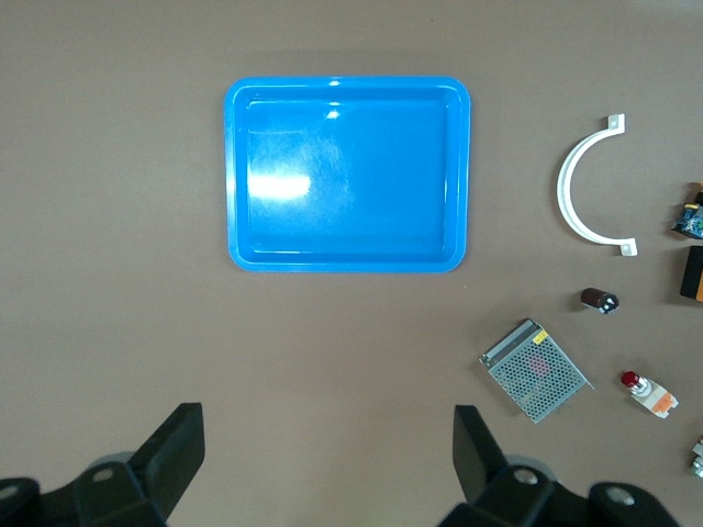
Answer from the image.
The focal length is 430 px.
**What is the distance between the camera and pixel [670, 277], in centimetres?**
62.6 cm

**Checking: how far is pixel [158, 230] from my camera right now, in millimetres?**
627 mm

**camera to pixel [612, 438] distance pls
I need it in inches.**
26.0 in

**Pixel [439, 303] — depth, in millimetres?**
636 mm

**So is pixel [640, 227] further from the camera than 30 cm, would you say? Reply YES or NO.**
YES

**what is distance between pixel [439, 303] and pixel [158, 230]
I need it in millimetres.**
431 mm

